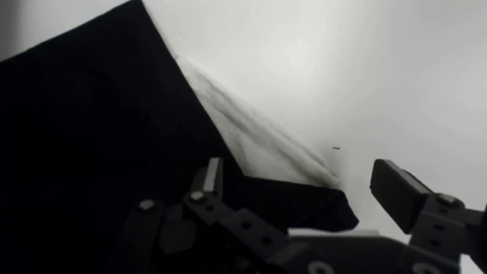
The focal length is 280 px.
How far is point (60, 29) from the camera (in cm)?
22.3
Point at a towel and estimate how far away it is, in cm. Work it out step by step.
Location: (262, 152)
Edge pixels: (233, 156), (262, 115)
Size in the image = sqrt((262 - 233)^2 + (156 - 115)^2) = 50 px
Real size: about 3.7 cm
Depth = focal length * real size / size in the image = 280 * 3.7 / 50 = 20.7 cm
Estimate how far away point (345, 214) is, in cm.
18.7
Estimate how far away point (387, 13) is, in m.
0.184
